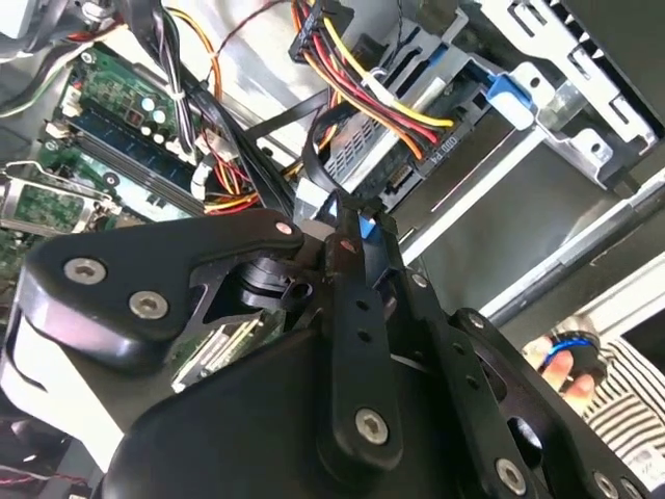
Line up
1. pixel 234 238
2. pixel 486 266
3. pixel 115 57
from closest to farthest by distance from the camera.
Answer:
pixel 234 238, pixel 486 266, pixel 115 57

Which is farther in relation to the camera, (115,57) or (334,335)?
(115,57)

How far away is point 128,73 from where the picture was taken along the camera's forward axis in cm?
26.3

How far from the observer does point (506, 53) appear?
0.136m

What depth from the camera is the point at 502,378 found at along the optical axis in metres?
0.103

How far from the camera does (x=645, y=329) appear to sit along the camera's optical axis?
25.56 inches

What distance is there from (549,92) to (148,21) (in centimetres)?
15.7

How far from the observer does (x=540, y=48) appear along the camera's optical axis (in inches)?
4.65

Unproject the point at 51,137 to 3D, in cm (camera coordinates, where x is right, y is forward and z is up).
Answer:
(-19.3, 28.3, 7.6)

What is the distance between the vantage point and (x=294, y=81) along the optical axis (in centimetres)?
28.3

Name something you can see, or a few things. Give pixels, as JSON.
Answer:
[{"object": "flat black disk wire", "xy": [313, 156]}]

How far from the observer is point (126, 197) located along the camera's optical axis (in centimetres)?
31.1

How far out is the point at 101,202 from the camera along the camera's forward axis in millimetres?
309

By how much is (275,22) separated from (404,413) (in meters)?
0.259

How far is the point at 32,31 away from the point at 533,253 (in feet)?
0.827

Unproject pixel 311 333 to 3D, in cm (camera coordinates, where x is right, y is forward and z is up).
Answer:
(-0.4, 8.6, -1.8)

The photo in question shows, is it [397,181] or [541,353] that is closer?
[397,181]

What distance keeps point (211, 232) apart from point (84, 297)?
3.4cm
